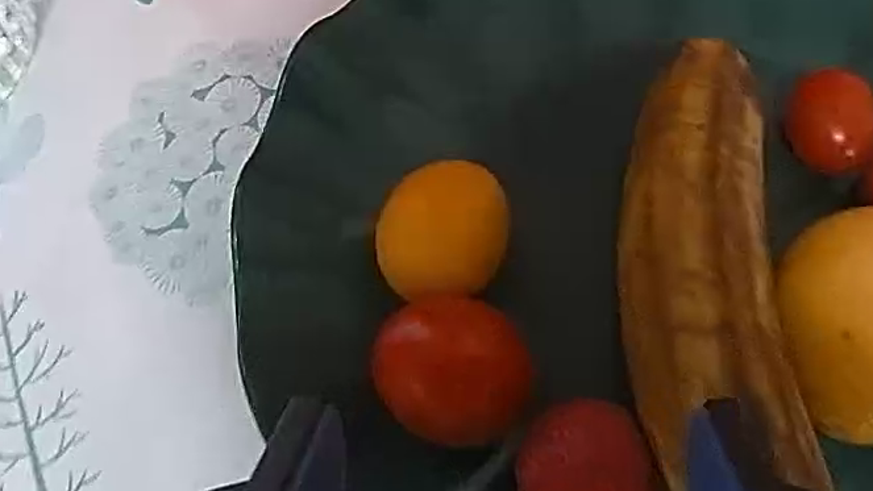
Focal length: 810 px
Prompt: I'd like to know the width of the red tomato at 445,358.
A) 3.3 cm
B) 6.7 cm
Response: A

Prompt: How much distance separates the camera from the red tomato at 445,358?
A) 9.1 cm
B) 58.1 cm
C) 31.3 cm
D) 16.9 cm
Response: D

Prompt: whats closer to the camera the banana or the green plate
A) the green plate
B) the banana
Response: B

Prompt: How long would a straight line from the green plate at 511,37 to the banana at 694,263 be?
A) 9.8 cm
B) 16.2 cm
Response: A

